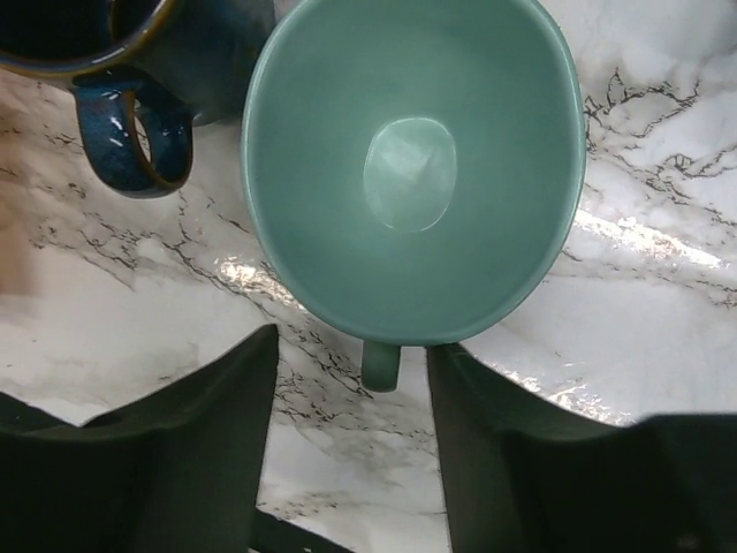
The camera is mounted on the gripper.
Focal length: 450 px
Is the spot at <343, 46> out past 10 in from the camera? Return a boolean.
false
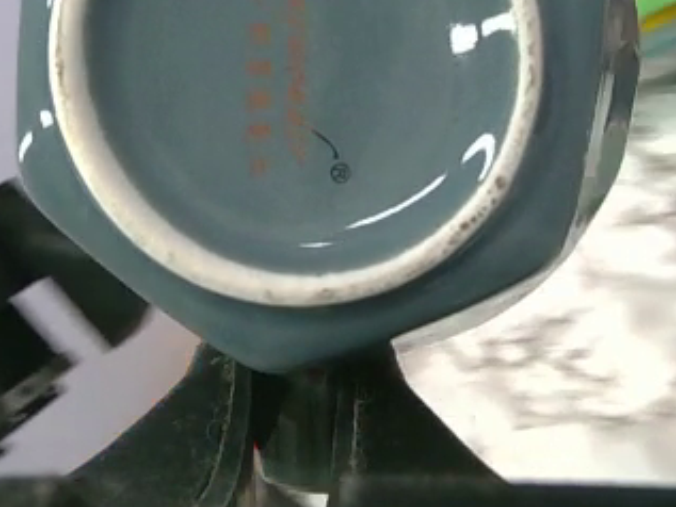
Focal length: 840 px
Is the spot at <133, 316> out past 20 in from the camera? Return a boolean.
false
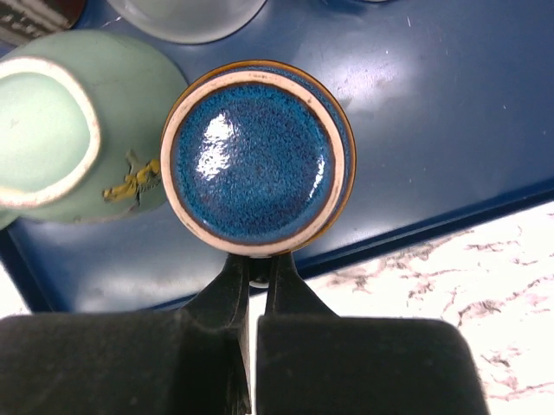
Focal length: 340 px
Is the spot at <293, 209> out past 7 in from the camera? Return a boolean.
false
